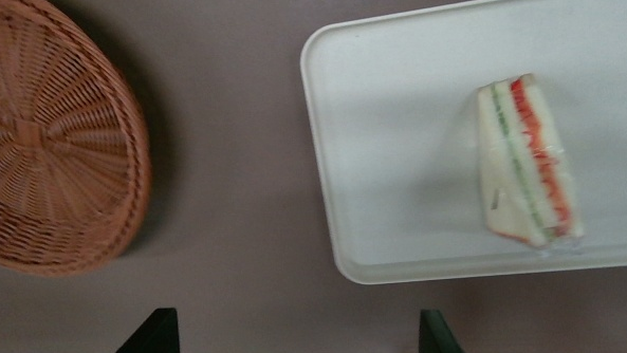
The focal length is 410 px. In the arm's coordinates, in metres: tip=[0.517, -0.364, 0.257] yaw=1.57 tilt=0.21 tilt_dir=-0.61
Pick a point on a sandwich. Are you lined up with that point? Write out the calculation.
Sandwich: pixel (526, 162)
Going straight down, the gripper lands at: (350, 150)
Error right in the picture ≈ 0.144 m
Error up in the picture ≈ 0.009 m, after correcting for the viewing angle (in raw pixels, the point is below the landing spot)
Picture right, in the arm's axes = (cos(yaw), sin(yaw)) = (cos(1.57), sin(1.57)) = (0.001, 1.000)
Picture up, in the arm's axes = (-sin(yaw), cos(yaw)) = (-1.000, 0.001)
Move = error right × picture right + error up × picture up = 0.144 × (0.001, 1.000) + 0.009 × (-1.000, 0.001) = (-0.009, 0.144) m
Target = tip + move = (0.517, -0.364) + (-0.009, 0.144) = (0.508, -0.220) m
Length of the move = √((-0.009)² + 0.144²) = 0.144 m
Lined up (within 0.02 m)? 0.144 ≥ 0.02, so no
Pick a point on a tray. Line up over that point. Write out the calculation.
Tray: pixel (405, 135)
Going straight down, the gripper lands at: (350, 150)
Error right in the picture ≈ 0.052 m
Error up in the picture ≈ 0.016 m
Picture right, in the arm's axes = (cos(yaw), sin(yaw)) = (cos(1.57), sin(1.57)) = (0.001, 1.000)
Picture up, in the arm's axes = (-sin(yaw), cos(yaw)) = (-1.000, 0.001)
Move = error right × picture right + error up × picture up = 0.052 × (0.001, 1.000) + 0.016 × (-1.000, 0.001) = (-0.016, 0.052) m
Target = tip + move = (0.517, -0.364) + (-0.016, 0.052) = (0.501, -0.312) m
Length of the move = √((-0.016)² + 0.052²) = 0.054 m
Lined up before moving (within 0.02 m)? 0.054 ≥ 0.02, so no
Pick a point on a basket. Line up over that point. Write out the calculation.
Basket: pixel (55, 146)
Going straight down, the gripper lands at: (350, 150)
Error right in the picture ≈ -0.306 m
Error up in the picture ≈ 0.001 m
Picture right, in the arm's axes = (cos(yaw), sin(yaw)) = (cos(1.57), sin(1.57)) = (0.001, 1.000)
Picture up, in the arm's axes = (-sin(yaw), cos(yaw)) = (-1.000, 0.001)
Move = error right × picture right + error up × picture up = -0.306 × (0.001, 1.000) + 0.001 × (-1.000, 0.001) = (-0.001, -0.306) m
Target = tip + move = (0.517, -0.364) + (-0.001, -0.306) = (0.516, -0.670) m
Length of the move = √((-0.001)² + (-0.306)²) = 0.306 m
Lined up before moving (within 0.02 m)? 0.306 ≥ 0.02, so no
